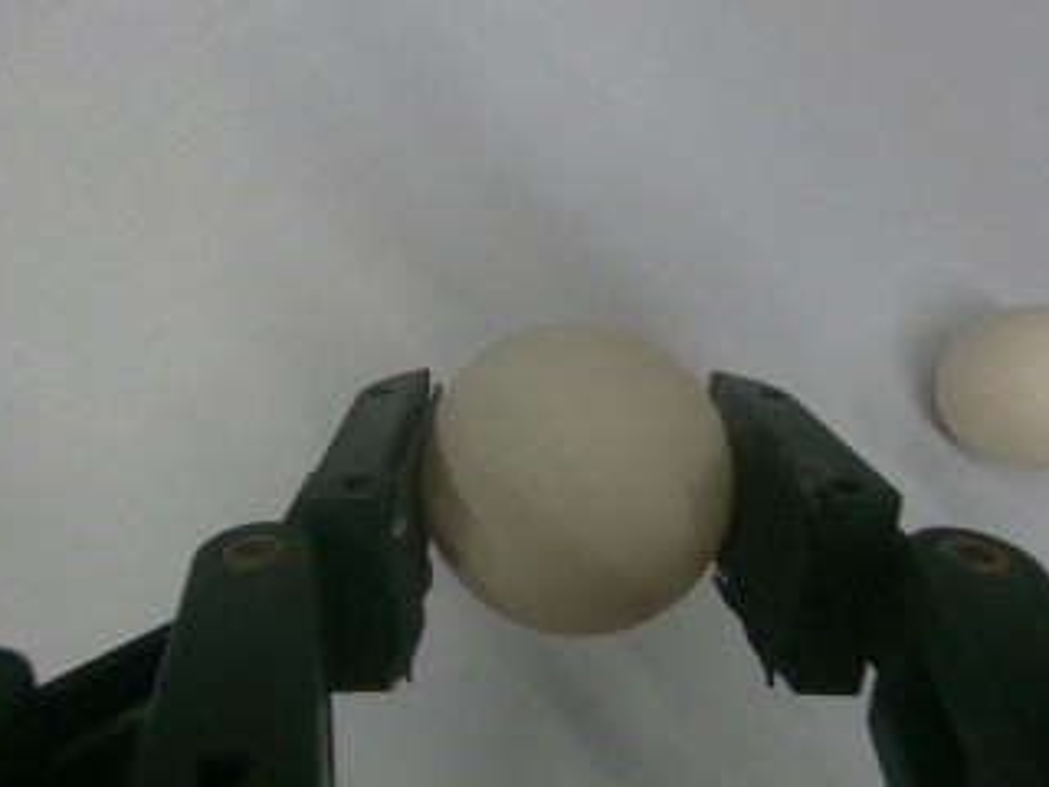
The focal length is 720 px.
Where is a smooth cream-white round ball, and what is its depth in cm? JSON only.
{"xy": [1040, 378], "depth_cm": 16.0}
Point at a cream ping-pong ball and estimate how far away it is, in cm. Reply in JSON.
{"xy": [578, 444], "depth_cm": 6.7}
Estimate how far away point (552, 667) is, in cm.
16.8
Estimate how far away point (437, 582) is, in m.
0.17
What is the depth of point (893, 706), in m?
0.07
